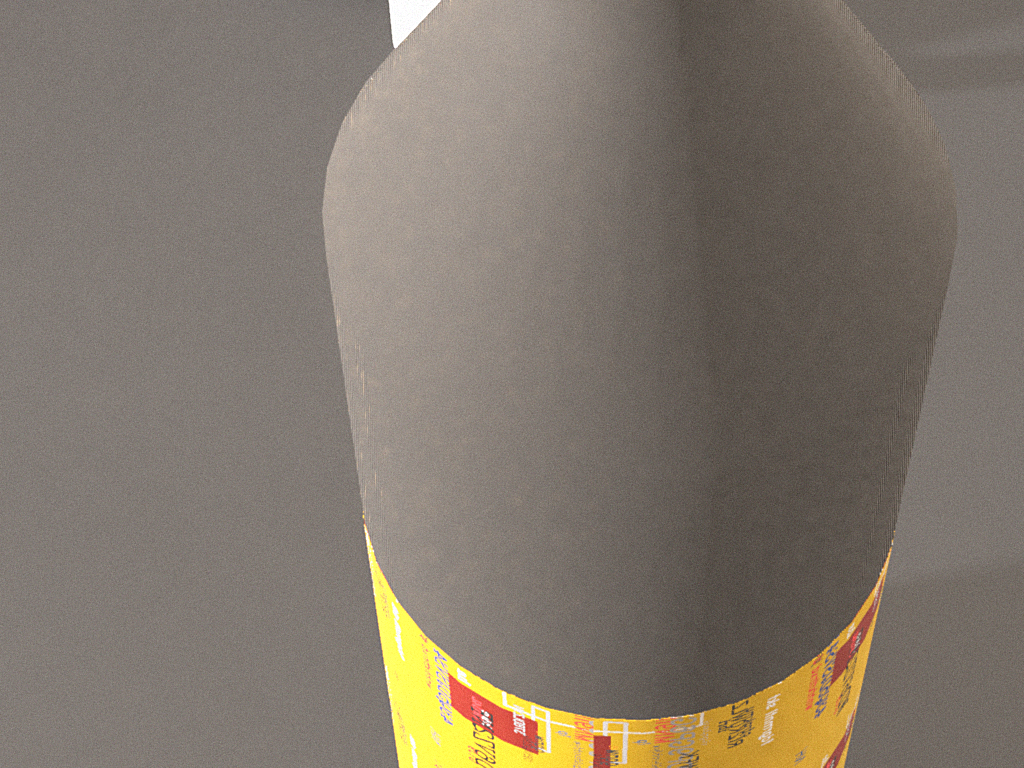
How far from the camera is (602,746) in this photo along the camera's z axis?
1.387 feet

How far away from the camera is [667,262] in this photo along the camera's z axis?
331mm

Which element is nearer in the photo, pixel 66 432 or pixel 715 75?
pixel 715 75

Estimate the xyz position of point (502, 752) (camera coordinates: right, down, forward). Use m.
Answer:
(-0.002, 0.061, 0.438)

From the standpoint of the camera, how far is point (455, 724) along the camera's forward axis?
0.442 metres

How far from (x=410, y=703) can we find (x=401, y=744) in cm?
3.6

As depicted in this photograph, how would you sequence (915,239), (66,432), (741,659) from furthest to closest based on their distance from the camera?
1. (66,432)
2. (741,659)
3. (915,239)

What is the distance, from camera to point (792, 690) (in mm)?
423

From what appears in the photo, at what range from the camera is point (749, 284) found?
0.335 m

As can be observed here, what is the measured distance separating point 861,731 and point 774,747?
0.474ft

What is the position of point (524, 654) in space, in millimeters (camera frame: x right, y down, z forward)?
(2, 41, 401)

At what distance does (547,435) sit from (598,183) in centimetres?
3.8

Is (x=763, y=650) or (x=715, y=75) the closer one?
(x=715, y=75)

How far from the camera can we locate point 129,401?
2.054 ft

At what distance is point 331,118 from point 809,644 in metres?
0.292

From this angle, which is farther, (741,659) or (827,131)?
(741,659)

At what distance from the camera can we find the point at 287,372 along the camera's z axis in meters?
0.629

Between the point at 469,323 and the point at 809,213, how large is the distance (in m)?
0.046

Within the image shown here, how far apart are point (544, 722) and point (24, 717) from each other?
0.201 meters

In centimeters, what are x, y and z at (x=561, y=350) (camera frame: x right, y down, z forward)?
(0.6, -0.4, 33.9)

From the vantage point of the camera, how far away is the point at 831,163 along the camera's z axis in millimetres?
336

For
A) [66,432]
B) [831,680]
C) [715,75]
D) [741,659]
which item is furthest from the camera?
[66,432]

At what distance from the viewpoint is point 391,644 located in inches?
17.74
